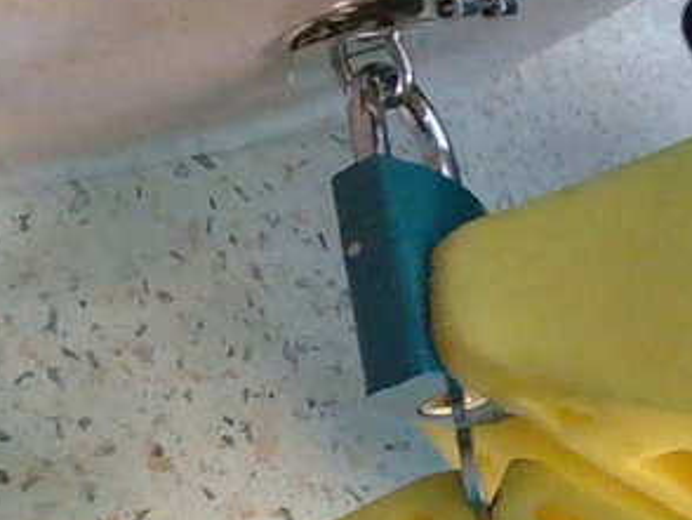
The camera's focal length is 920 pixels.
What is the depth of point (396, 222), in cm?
9.4
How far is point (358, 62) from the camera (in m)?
0.107
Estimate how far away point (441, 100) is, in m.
0.234
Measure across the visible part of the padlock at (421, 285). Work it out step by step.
Physical size ≈ 4.0 cm
Edges: (387, 65), (442, 412)
Apparent size = sqrt((442 - 387)^2 + (412 - 65)^2) = 351 px
